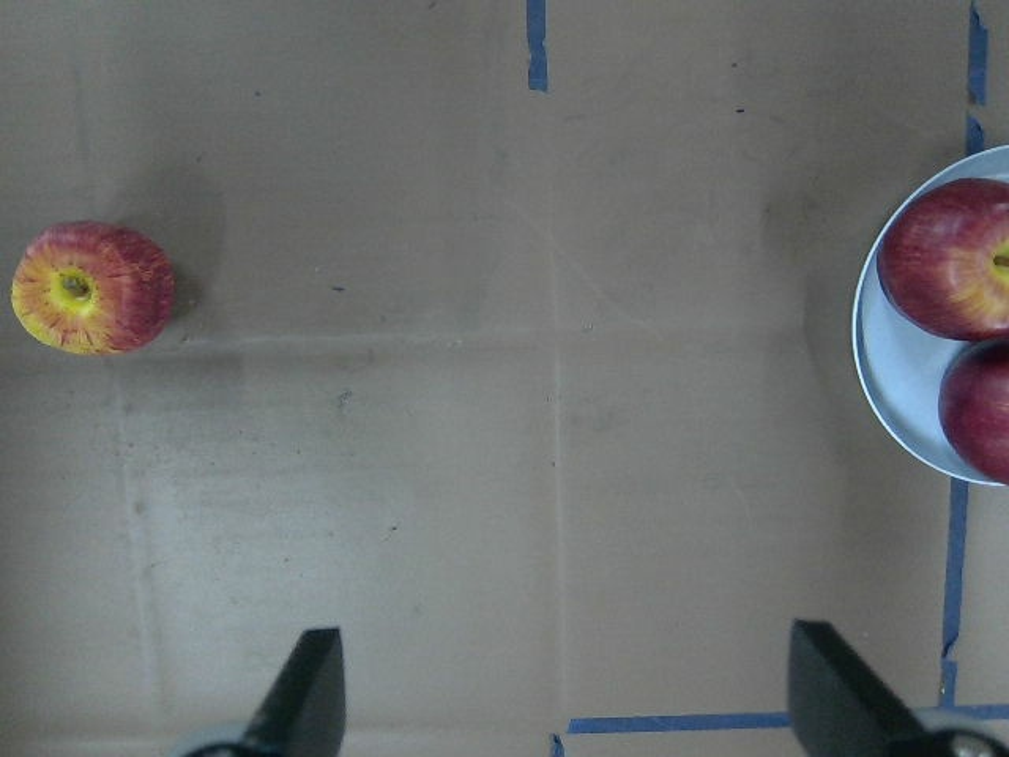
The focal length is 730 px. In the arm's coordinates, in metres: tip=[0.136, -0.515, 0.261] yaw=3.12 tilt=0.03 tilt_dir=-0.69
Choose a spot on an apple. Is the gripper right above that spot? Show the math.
Apple: pixel (92, 290)
Where the gripper would land: (540, 445)
Gap right in the picture ≈ -0.214 m
Gap up in the picture ≈ 0.089 m
Picture right, in the arm's axes = (cos(yaw), sin(yaw)) = (cos(3.12), sin(3.12)) = (-1.000, 0.022)
Picture up, in the arm's axes = (-sin(yaw), cos(yaw)) = (-0.022, -1.000)
Move = gap right * picture right + gap up * picture up = -0.214 * (-1.000, 0.022) + 0.089 * (-0.022, -1.000) = (0.212, -0.094) m
Target = tip + move = (0.136, -0.515) + (0.212, -0.094) = (0.348, -0.609) m
Distance to move = sqrt(0.212^2 + (-0.094)^2) = 0.232 m
Lined up (within 0.02 m)? 0.232 >= 0.02, so no
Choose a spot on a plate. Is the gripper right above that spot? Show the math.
Plate: pixel (902, 361)
Where the gripper would land: (540, 445)
Gap right in the picture ≈ 0.200 m
Gap up in the picture ≈ 0.044 m
Picture right, in the arm's axes = (cos(yaw), sin(yaw)) = (cos(3.12), sin(3.12)) = (-1.000, 0.022)
Picture up, in the arm's axes = (-sin(yaw), cos(yaw)) = (-0.022, -1.000)
Move = gap right * picture right + gap up * picture up = 0.200 * (-1.000, 0.022) + 0.044 * (-0.022, -1.000) = (-0.201, -0.040) m
Target = tip + move = (0.136, -0.515) + (-0.201, -0.040) = (-0.065, -0.555) m
Distance to move = sqrt((-0.201)^2 + (-0.040)^2) = 0.205 m
Lined up (within 0.02 m)? 0.205 >= 0.02, so no
